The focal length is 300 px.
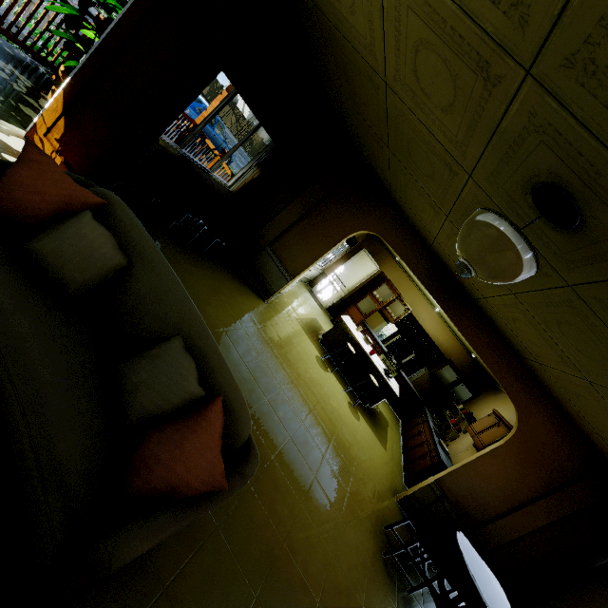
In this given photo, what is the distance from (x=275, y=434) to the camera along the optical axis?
3311mm

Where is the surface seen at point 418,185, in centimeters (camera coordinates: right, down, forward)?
(124, -128, 330)

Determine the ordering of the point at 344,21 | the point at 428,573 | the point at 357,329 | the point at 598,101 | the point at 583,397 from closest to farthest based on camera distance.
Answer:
the point at 598,101 → the point at 344,21 → the point at 583,397 → the point at 428,573 → the point at 357,329

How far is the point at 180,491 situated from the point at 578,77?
2156 mm

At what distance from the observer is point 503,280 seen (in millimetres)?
1634

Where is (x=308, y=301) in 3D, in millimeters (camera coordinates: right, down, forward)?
(124, -69, 8852)

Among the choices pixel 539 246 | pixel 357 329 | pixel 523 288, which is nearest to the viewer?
pixel 539 246

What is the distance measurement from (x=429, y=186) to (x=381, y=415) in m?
6.06

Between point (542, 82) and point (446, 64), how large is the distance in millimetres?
610

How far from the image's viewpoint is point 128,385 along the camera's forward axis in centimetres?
146

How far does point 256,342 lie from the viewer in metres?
4.35

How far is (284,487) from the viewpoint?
9.45 feet

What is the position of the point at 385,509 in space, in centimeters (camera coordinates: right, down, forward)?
(117, 297, 438)

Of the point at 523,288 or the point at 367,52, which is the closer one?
the point at 367,52

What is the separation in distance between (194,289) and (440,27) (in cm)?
332

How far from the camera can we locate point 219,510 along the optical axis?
7.08 ft

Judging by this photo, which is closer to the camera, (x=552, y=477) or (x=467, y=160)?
(x=467, y=160)

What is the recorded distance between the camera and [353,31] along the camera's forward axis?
7.52ft

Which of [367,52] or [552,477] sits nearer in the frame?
[367,52]

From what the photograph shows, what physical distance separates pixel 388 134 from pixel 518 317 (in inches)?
94.6

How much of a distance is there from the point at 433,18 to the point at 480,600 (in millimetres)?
4645

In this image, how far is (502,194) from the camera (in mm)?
2002

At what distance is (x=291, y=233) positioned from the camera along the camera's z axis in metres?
5.58
